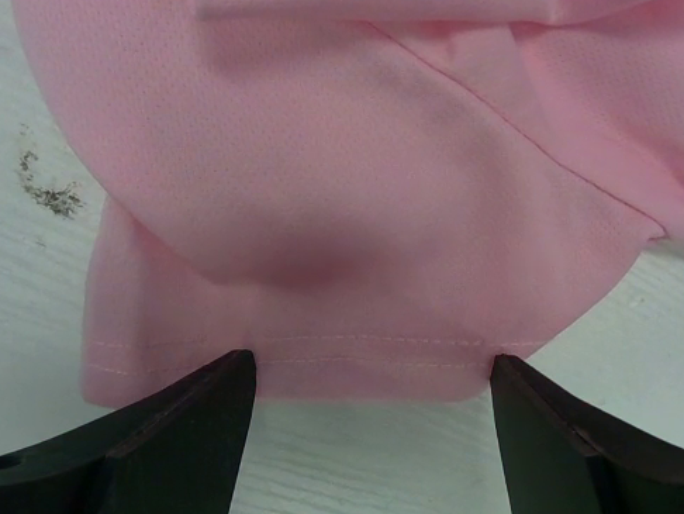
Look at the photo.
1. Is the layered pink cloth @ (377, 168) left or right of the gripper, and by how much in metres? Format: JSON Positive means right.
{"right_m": 0.002}
